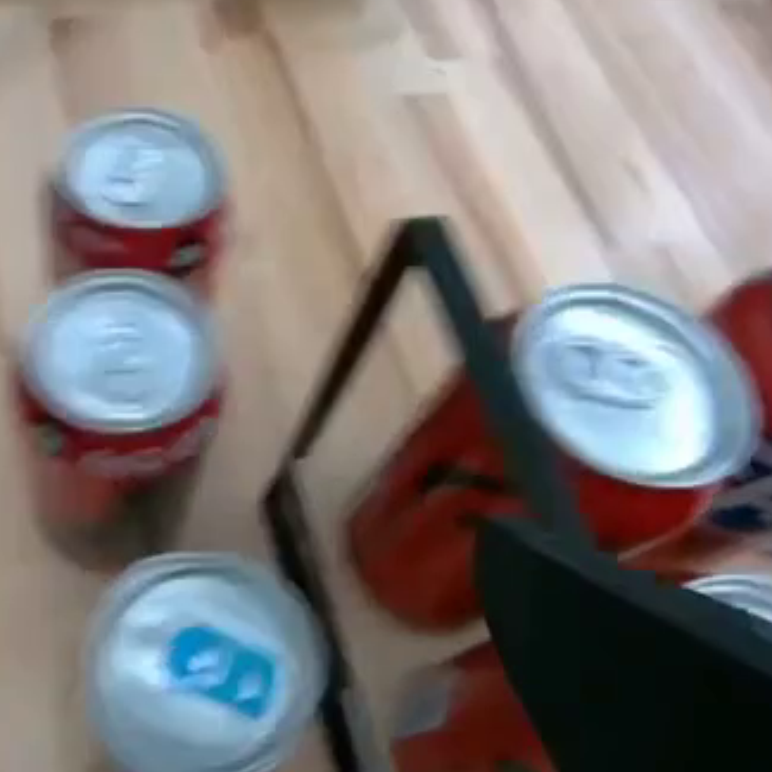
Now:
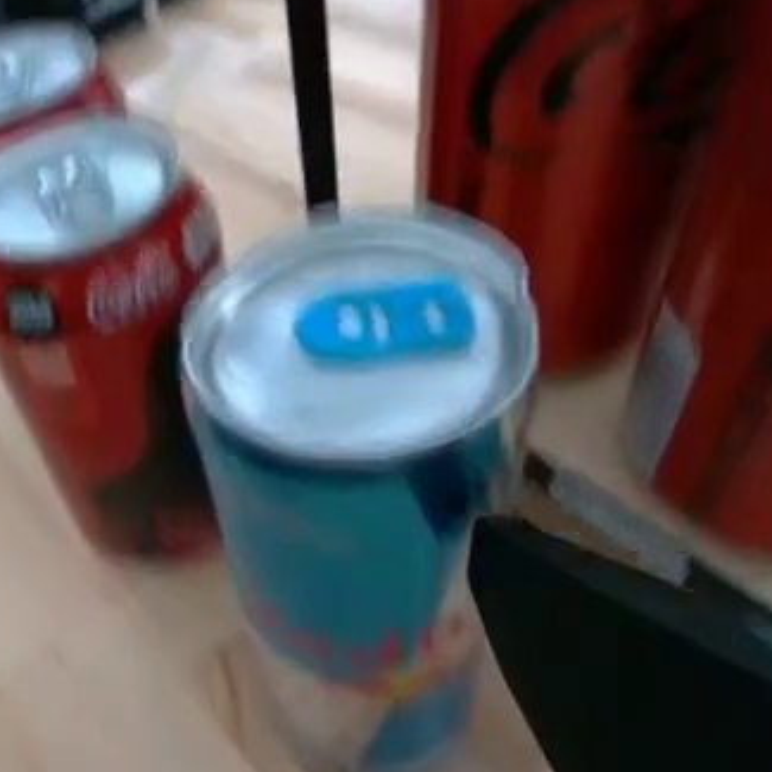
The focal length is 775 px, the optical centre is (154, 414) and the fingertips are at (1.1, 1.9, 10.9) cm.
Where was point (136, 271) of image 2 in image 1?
[129, 456]
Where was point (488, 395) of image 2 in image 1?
[243, 759]
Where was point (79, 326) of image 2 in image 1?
[75, 462]
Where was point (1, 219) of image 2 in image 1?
[67, 335]
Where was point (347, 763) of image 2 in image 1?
[117, 768]
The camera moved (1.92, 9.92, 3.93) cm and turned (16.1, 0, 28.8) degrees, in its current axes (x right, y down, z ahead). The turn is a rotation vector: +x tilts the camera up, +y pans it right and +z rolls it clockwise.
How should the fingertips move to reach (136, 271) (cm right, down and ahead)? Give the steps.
Same point in image 1: (129, 456)
Lens distortion: small
Without the rotation = (129, 456) rotated by (-16.1, 0, -28.8) degrees = (208, 682)
Disparity in y = 682 - 271 = 411 px
Pixels from centre = 682 - 414 = 268 px
Depth = (focal length * move down - pixels from centre * move ahead) / disparity = (775 * 9.92 - 268 * 3.93) / 411 = (7688 - 1053.24) / 411 = 6634.76 / 411 = 16.1 cm
Right of the camera = (x - centre x) * depth / focal length = (136 - 154) * 16.1 / 775 = -0.4 cm
Down from the camera = (y - centre y) * depth / focal length = (271 - 414) * 16.1 / 775 = -3.0 cm
From the fingertips = (right, down, depth) - fingertips = (-0.4, -3.0, 16.1) - (1.1, 1.9, 10.9) = (-1.5, -4.9, 5.2) cm
Would the fingertips close on that exact spot? no
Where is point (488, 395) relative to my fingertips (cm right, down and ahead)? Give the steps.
Same point in image 1: (243, 759)
Lens distortion: small
Without the rotation = (243, 759) rotated by (-16.1, 0, -28.8) degrees = (501, 946)
Disparity in y = 946 - 395 = 551 px
Pixels from centre = 946 - 414 = 532 px
Depth = (focal length * move down - pixels from centre * move ahead) / disparity = (775 * 9.92 - 532 * 3.93) / 551 = (7688 - 2090.76) / 551 = 5597.24 / 551 = 10.2 cm
Right of the camera = (x - centre x) * depth / focal length = (488 - 154) * 10.2 / 775 = 4.4 cm
Down from the camera = (y - centre y) * depth / focal length = (395 - 414) * 10.2 / 775 = -0.3 cm
From the fingertips = (right, down, depth) - fingertips = (4.4, -0.3, 10.2) - (1.1, 1.9, 10.9) = (3.3, -2.2, -0.7) cm
Would the fingertips close on that exact spot? no
